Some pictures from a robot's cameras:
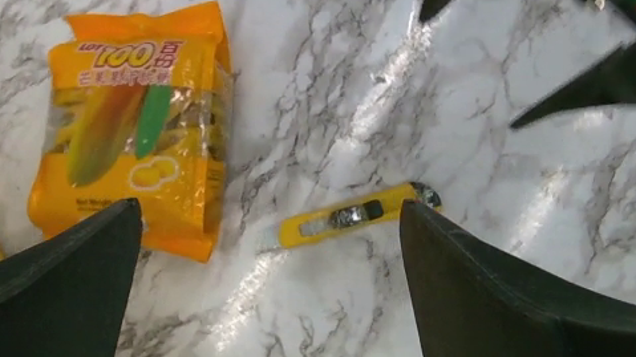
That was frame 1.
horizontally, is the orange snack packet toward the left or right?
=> left
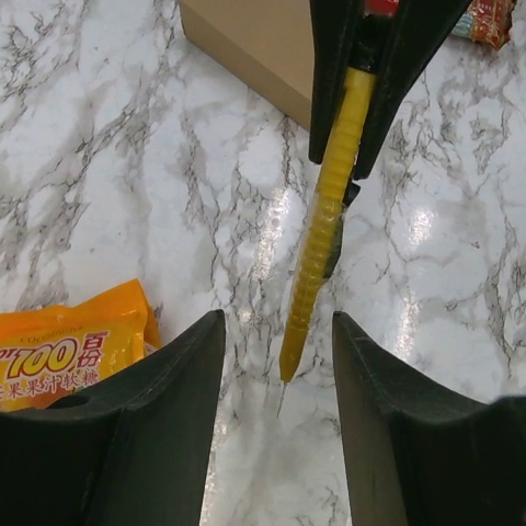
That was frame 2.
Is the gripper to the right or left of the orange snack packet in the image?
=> right
